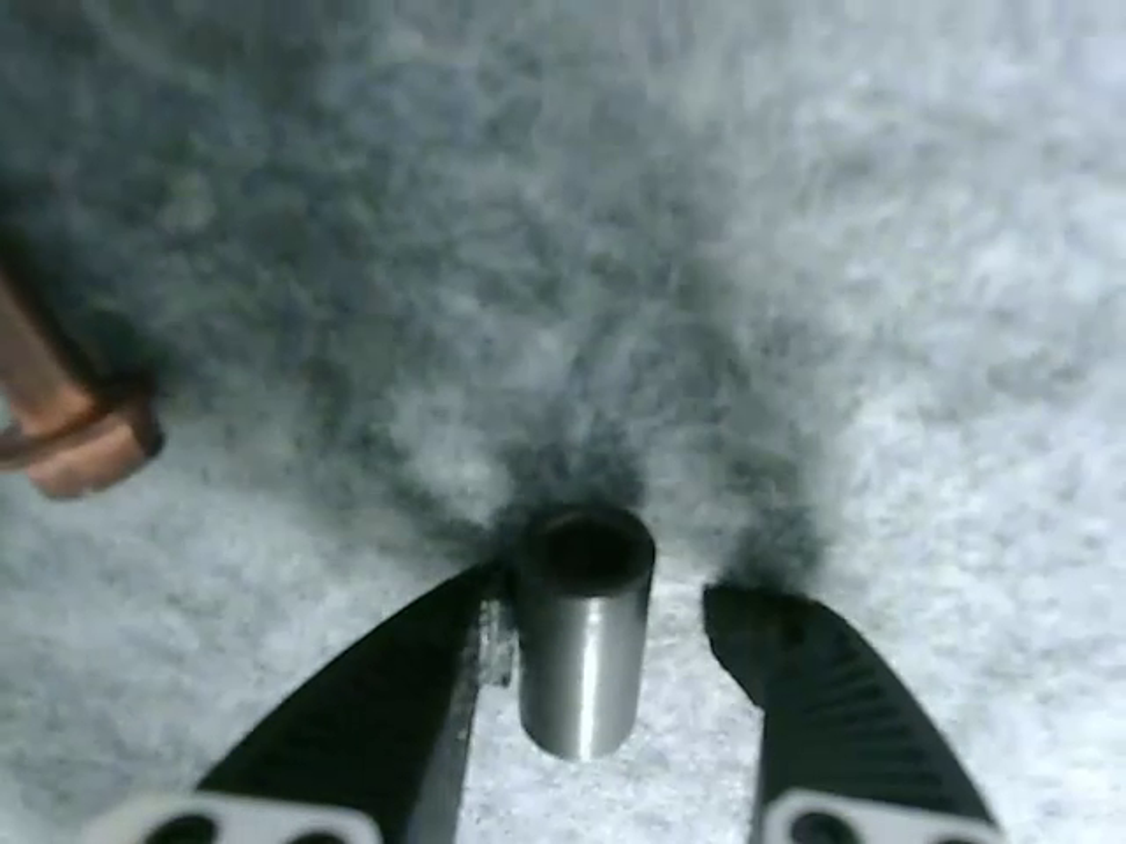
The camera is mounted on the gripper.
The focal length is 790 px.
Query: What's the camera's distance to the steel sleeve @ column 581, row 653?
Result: 9.6 centimetres
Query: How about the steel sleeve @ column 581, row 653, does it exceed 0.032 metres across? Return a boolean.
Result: false
